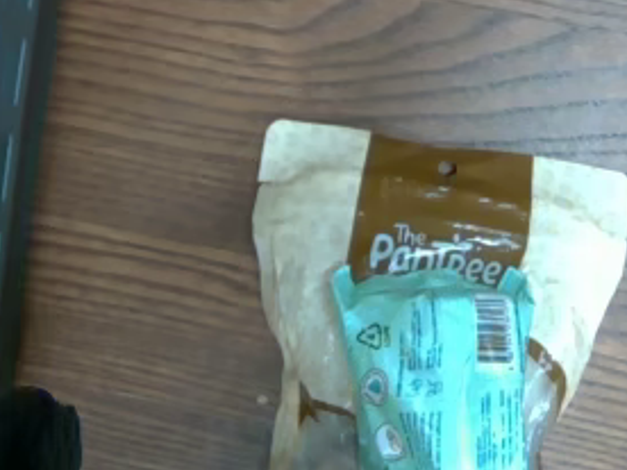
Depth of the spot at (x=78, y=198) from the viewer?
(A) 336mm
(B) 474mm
(A) 336mm
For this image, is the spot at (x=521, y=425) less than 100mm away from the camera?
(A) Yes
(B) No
(B) No
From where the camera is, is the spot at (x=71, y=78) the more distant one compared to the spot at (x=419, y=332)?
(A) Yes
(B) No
(A) Yes
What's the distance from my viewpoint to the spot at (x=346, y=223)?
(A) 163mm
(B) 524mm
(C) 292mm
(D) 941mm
(C) 292mm
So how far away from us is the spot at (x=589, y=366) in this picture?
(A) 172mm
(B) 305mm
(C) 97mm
(B) 305mm
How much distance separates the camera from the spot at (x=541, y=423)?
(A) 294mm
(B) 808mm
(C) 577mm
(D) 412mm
(A) 294mm
